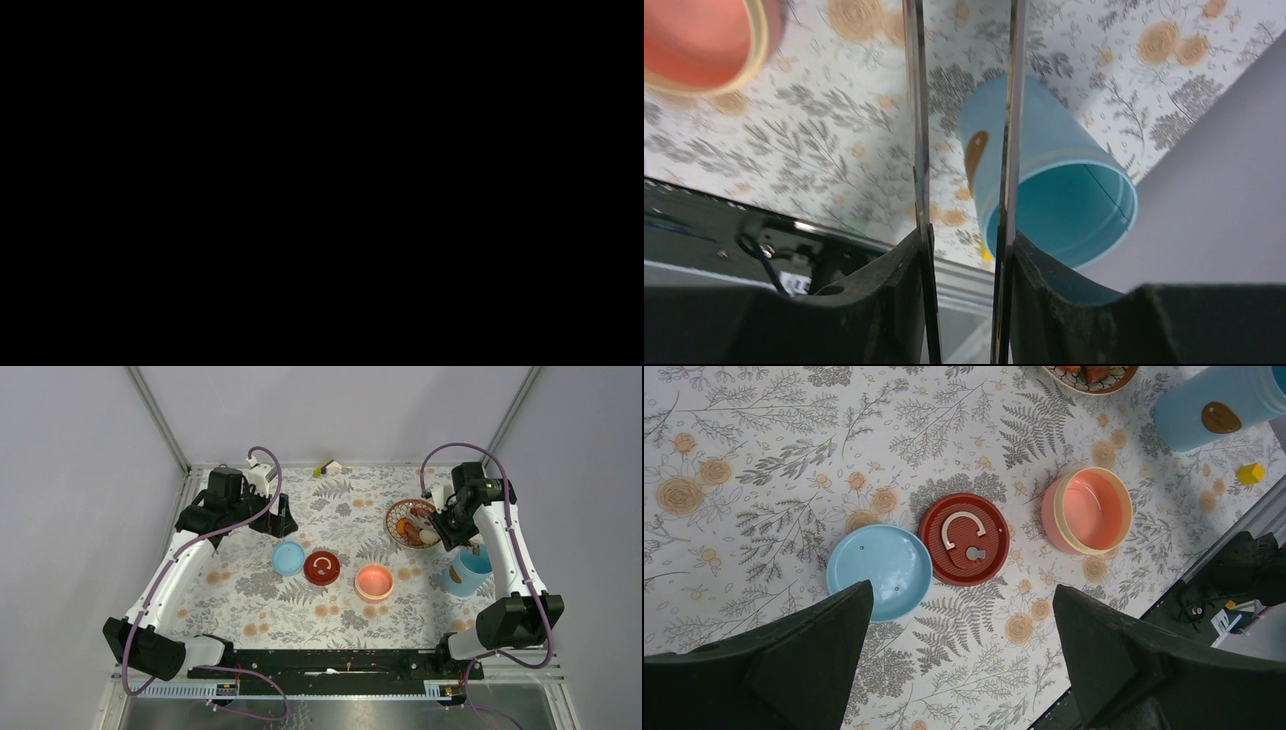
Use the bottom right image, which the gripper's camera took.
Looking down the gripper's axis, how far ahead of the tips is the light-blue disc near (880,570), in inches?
5.5 in
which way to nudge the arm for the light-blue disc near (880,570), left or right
left
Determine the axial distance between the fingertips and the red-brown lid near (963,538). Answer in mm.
187 mm
